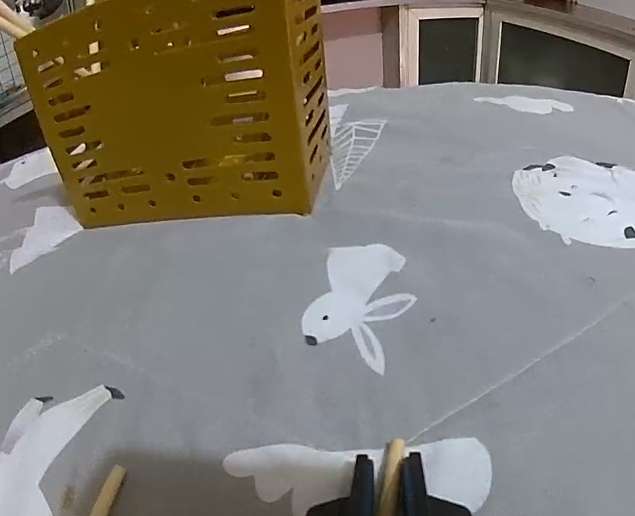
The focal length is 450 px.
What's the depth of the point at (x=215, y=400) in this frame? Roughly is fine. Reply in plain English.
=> The estimated depth of the point at (x=215, y=400) from the camera is 14 cm.
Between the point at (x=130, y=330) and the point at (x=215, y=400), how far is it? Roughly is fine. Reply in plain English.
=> A straight line from the point at (x=215, y=400) to the point at (x=130, y=330) would be 6 cm long.
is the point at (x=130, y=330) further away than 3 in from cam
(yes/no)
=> yes
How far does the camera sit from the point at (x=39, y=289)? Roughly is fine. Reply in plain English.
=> The camera sees the point at (x=39, y=289) at a depth of 21 cm.
